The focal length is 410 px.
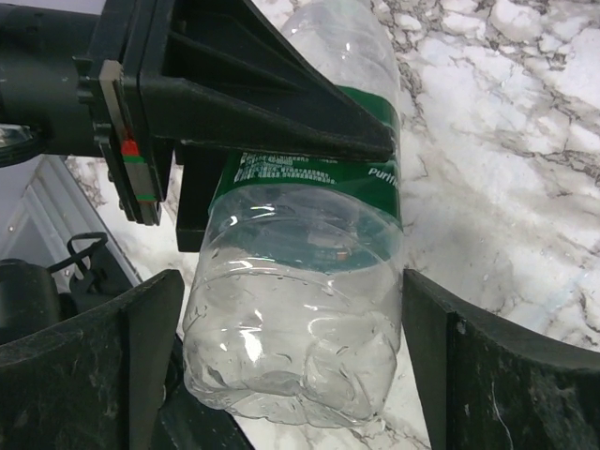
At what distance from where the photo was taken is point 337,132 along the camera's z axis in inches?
5.24

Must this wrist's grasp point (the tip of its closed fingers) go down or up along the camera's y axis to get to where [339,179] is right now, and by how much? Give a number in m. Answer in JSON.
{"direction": "up", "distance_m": 0.034}

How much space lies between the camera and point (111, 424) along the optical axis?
9.6 centimetres

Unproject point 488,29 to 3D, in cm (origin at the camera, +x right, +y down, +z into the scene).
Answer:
(13.1, -13.5, 27.7)

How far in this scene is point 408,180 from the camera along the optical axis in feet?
0.956

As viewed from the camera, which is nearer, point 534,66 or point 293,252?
point 293,252

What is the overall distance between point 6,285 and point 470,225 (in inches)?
13.65

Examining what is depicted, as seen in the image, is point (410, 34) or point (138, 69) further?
point (410, 34)

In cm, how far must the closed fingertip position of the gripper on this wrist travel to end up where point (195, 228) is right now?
4.9

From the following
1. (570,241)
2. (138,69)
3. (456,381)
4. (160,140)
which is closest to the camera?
(456,381)

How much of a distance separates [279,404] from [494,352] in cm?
6.6

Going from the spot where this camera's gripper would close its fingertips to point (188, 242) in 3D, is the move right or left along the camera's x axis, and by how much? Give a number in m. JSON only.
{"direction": "left", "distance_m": 0.044}

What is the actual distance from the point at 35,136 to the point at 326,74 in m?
0.113

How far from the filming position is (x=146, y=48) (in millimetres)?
120

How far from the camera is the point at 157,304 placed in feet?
0.410

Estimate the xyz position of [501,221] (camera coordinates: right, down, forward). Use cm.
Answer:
(12.8, -0.2, 25.5)

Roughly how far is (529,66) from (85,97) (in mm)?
263

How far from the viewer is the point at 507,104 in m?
0.264

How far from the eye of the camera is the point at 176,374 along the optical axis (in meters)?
0.377

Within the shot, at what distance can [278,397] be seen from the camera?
0.115 metres

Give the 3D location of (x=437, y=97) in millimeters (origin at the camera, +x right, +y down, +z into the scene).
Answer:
(98, -92, 289)

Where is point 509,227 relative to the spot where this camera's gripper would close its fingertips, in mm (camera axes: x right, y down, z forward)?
(136, -18, 103)

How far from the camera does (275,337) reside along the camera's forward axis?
112 mm

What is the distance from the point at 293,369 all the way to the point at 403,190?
0.206 meters

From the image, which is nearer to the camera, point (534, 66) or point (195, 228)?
point (195, 228)

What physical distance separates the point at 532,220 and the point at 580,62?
0.334ft

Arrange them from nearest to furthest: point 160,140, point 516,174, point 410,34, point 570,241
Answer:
point 160,140 < point 570,241 < point 516,174 < point 410,34
